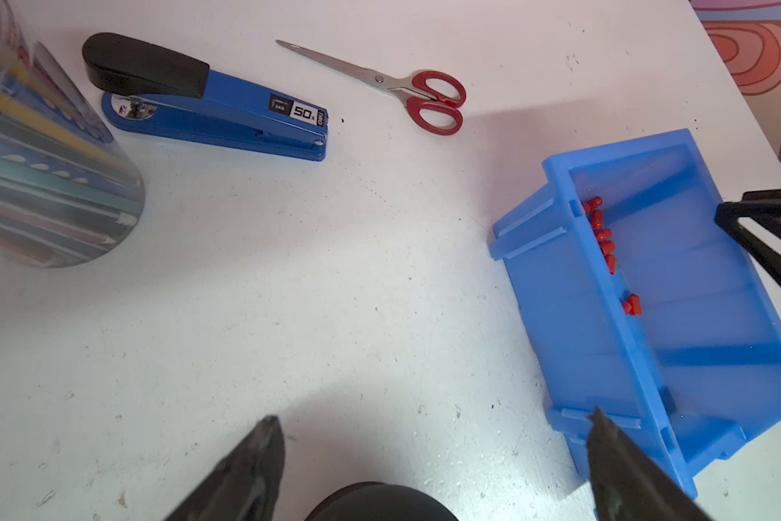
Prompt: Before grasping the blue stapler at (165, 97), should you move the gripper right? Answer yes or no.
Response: No.

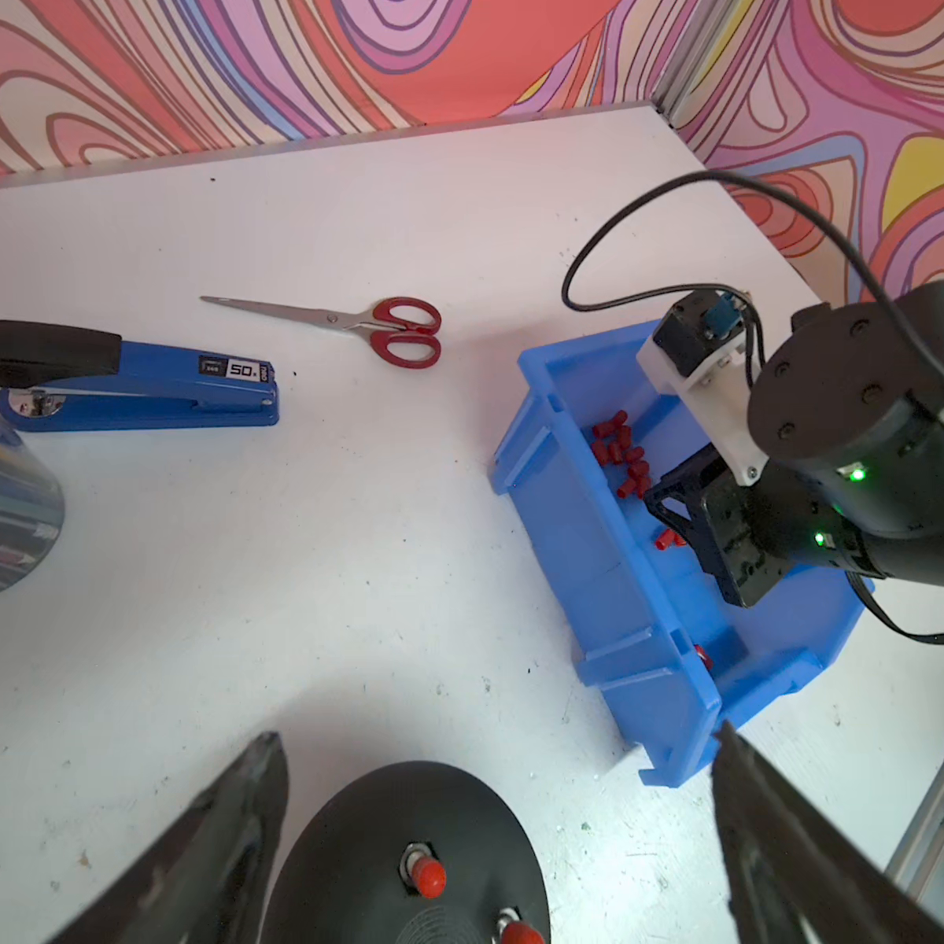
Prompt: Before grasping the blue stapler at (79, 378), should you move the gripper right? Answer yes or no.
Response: No.

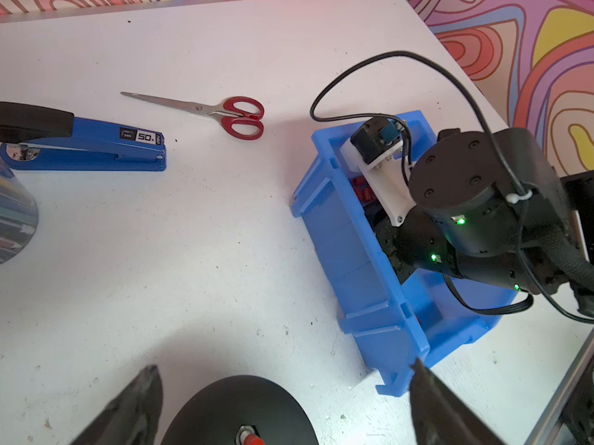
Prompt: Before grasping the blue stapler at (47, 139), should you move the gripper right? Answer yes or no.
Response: No.

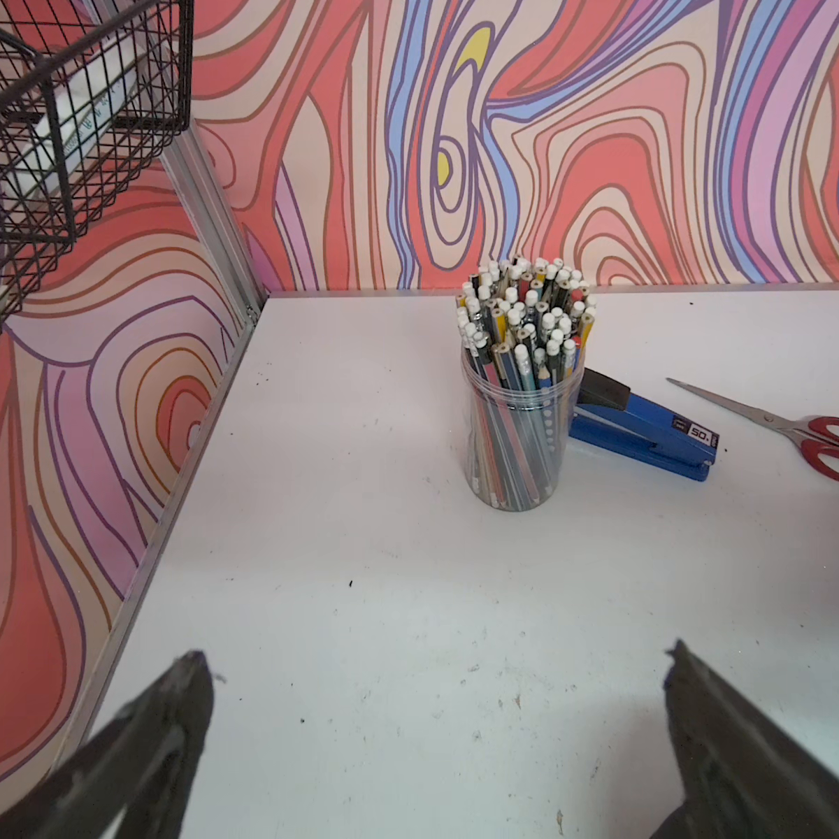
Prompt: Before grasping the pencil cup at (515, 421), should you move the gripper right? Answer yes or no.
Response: Yes.

